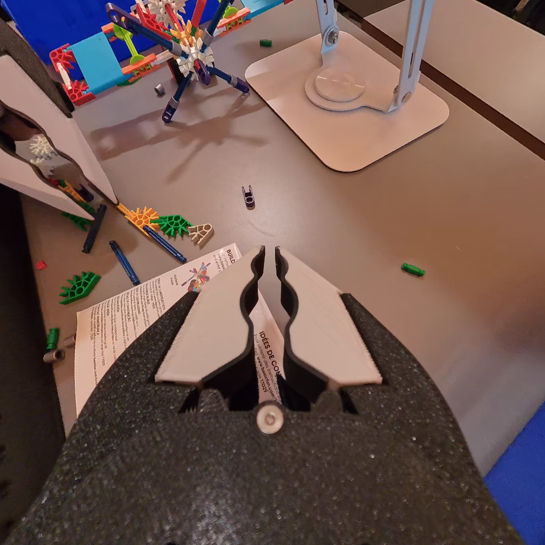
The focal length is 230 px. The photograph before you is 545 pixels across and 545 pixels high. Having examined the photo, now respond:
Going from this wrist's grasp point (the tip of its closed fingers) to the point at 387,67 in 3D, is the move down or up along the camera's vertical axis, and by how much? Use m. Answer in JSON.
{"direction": "up", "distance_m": 0.249}

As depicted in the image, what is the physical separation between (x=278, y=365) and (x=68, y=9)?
467 millimetres

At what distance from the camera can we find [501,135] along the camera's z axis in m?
0.249

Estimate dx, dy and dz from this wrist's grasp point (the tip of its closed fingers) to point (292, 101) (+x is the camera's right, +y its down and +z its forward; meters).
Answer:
(0.024, -0.196, 0.130)

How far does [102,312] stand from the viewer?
0.628ft

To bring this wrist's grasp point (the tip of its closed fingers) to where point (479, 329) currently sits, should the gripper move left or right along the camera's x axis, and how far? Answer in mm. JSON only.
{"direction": "right", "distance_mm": 163}

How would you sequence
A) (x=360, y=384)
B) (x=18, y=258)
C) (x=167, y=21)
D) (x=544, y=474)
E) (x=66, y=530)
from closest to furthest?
(x=66, y=530) → (x=360, y=384) → (x=544, y=474) → (x=18, y=258) → (x=167, y=21)

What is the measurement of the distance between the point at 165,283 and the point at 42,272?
133mm

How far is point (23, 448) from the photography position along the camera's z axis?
0.509 feet

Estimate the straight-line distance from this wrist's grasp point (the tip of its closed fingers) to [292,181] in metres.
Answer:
0.125

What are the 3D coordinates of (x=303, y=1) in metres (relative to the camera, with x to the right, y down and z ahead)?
(0.051, -0.437, 0.368)

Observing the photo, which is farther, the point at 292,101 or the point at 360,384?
the point at 292,101

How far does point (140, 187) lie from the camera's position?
9.96 inches

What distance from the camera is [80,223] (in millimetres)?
234

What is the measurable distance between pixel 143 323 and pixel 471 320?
10.36 inches

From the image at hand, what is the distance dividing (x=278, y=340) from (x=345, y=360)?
0.114 meters

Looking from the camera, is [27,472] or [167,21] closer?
[27,472]

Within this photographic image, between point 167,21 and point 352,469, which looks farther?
point 167,21

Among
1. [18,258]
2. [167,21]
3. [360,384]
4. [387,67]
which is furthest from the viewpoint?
[387,67]

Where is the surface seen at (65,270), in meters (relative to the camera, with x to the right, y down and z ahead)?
(-0.200, -0.002, 0.221)

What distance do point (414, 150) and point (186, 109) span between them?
279 millimetres

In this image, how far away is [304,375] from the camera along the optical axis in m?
0.071

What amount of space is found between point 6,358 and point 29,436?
6.3cm

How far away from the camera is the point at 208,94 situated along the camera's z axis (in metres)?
0.303

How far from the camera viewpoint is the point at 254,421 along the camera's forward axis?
5.1 centimetres

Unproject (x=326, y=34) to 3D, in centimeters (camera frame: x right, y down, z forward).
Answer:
(6.7, -30.0, 28.8)

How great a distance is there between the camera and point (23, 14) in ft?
0.838
